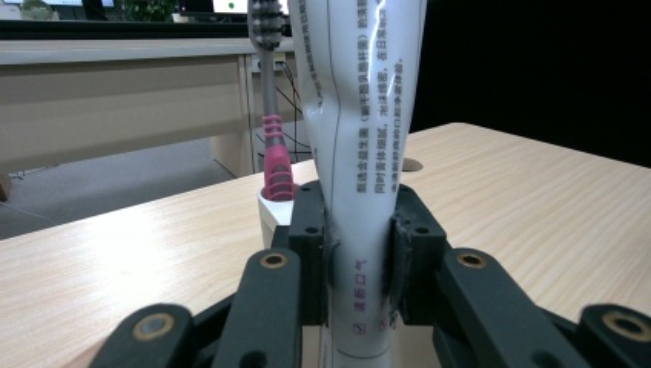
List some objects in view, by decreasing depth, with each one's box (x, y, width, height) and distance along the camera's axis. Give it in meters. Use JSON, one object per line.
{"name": "beige office desk", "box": [0, 38, 261, 138], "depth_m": 1.146}
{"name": "beige office desk", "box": [0, 124, 651, 242], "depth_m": 0.298}
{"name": "pink and gray toothbrush", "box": [247, 0, 48, 201], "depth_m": 0.128}

